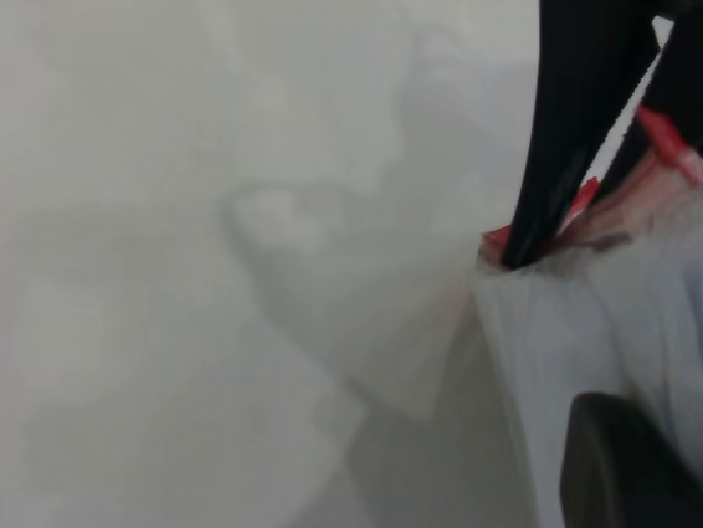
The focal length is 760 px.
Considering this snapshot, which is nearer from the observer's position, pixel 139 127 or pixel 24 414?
pixel 24 414

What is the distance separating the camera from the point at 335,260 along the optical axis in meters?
0.339

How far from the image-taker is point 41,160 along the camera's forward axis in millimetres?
332

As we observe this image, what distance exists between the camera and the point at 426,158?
389 millimetres

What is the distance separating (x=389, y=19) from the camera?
17.66 inches

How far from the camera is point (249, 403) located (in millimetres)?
290

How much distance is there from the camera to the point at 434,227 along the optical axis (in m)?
0.364

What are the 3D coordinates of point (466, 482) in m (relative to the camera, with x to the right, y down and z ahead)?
(0.044, 0.084, 0.292)

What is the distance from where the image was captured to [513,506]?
291mm

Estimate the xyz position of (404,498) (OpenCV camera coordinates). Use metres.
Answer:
(0.020, 0.087, 0.283)

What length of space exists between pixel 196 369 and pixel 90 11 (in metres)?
0.211

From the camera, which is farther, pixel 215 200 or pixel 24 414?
pixel 215 200

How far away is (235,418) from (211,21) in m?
0.229

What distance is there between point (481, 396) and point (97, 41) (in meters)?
0.254

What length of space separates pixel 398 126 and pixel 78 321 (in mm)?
191

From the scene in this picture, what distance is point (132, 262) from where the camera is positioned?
1.027 ft

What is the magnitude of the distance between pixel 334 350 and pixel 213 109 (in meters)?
0.141

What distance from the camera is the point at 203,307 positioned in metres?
0.309

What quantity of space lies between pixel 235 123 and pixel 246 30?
0.234 ft

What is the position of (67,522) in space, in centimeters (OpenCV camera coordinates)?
(-9.3, 8.5, 25.0)
